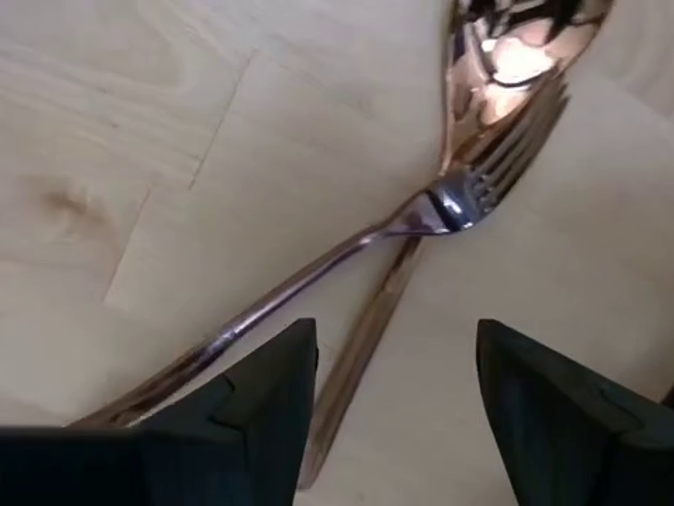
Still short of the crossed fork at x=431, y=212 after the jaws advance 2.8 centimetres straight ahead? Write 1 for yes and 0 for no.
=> 1
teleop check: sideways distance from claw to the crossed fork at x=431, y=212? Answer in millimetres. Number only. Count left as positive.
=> -14
